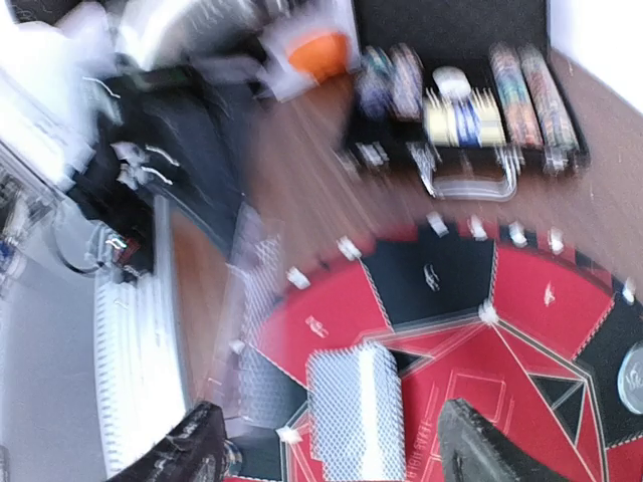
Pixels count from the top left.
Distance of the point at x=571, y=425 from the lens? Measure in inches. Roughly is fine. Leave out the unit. 8
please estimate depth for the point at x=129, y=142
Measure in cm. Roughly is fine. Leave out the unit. 14
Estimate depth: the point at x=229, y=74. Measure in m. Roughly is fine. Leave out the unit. 0.15
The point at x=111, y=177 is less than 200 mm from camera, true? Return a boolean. false
